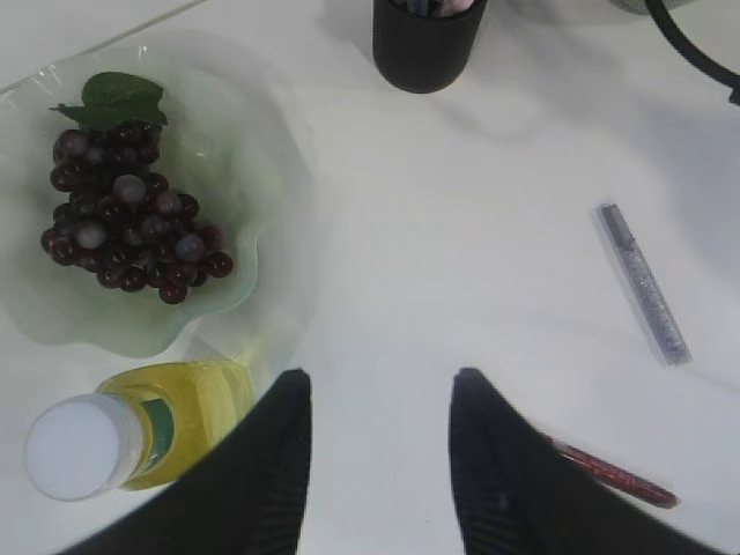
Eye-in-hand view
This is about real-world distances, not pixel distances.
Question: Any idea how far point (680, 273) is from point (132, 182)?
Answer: ~403 mm

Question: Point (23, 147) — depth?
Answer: ~420 mm

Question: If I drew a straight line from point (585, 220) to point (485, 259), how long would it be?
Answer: ~86 mm

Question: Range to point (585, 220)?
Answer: ~450 mm

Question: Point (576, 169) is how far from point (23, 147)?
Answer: ~420 mm

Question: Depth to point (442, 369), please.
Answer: ~429 mm

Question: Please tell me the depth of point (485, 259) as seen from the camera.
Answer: ~444 mm

